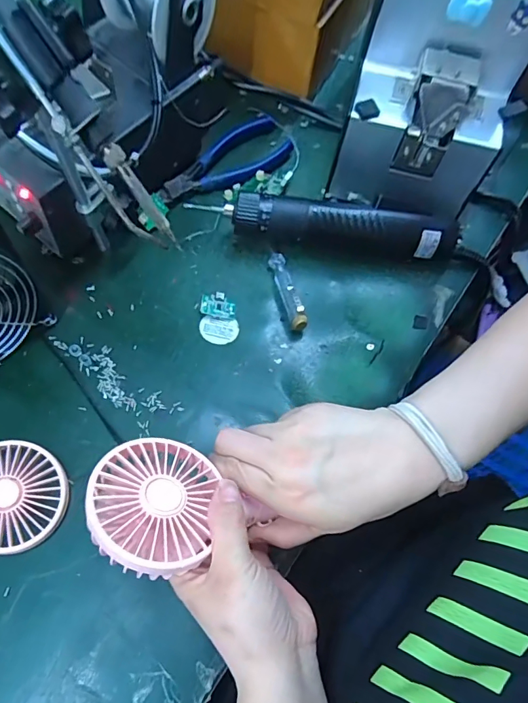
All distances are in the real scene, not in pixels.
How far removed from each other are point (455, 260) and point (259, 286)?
0.590ft

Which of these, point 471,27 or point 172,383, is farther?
point 471,27

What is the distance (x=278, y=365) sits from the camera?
0.400 meters

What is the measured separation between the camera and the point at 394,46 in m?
0.444

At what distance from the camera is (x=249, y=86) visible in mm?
526

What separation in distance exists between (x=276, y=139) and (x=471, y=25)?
0.173 meters

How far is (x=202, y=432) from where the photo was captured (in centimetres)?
35.8

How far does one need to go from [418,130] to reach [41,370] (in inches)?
14.29

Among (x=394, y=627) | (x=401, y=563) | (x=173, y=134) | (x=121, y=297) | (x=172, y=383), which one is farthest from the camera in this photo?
(x=173, y=134)

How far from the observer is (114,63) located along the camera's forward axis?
45.0cm

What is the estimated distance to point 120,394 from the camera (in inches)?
14.54

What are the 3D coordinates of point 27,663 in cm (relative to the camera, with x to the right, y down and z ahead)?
(-17.0, 22.1, 24.8)

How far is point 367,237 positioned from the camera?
17.65 inches

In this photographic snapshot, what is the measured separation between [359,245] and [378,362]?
0.109 metres

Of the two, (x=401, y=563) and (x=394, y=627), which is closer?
(x=394, y=627)

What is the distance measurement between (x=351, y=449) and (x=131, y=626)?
0.204 m

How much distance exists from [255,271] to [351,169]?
12.0cm

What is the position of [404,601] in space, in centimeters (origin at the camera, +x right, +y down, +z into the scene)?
(8.4, 15.2, 24.1)

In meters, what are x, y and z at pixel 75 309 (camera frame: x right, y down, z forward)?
(-0.169, -0.027, 0.403)

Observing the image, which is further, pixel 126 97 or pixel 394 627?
pixel 126 97

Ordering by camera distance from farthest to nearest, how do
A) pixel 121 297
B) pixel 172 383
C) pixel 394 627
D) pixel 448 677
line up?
pixel 121 297
pixel 172 383
pixel 394 627
pixel 448 677

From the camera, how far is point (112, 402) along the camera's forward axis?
366 mm

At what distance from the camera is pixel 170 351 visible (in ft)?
1.282
